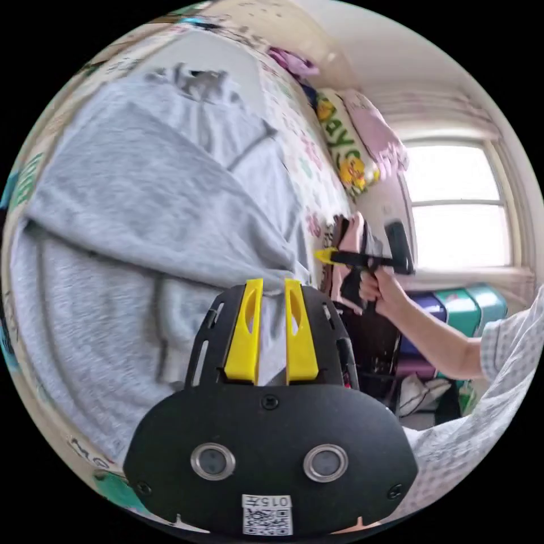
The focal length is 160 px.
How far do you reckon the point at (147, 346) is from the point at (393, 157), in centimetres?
~154.0 centimetres.
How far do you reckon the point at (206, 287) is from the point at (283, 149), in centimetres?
~48.2 centimetres.
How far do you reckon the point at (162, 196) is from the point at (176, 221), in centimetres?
~4.4 centimetres.
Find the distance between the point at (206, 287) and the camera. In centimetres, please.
~22.2 centimetres.
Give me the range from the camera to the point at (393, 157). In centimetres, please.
~75.5 centimetres.
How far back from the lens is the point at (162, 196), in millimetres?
~172 millimetres.
